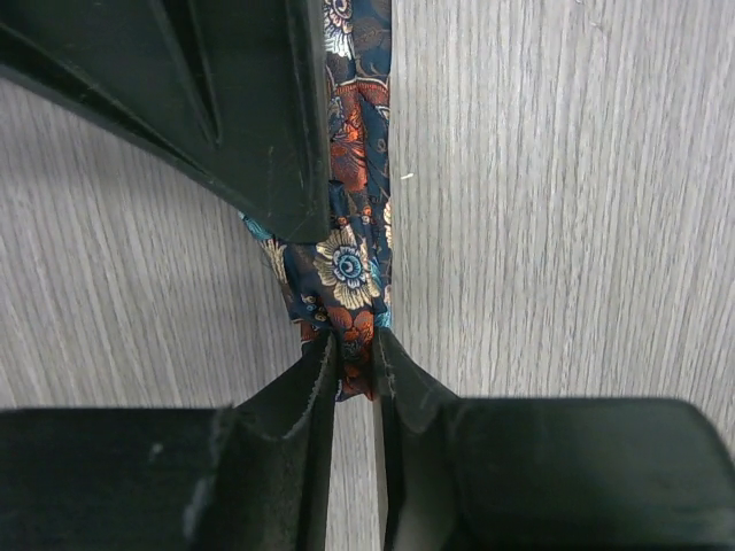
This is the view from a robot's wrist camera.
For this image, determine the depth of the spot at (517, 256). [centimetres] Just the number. 15.2
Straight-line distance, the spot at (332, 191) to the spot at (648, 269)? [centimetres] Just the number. 11.4
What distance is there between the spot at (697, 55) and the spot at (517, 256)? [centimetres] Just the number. 7.9
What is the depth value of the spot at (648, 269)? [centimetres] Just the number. 15.5
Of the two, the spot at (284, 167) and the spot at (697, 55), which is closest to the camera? spot at (284, 167)
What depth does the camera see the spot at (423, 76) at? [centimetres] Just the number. 13.5
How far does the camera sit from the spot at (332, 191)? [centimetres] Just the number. 11.8
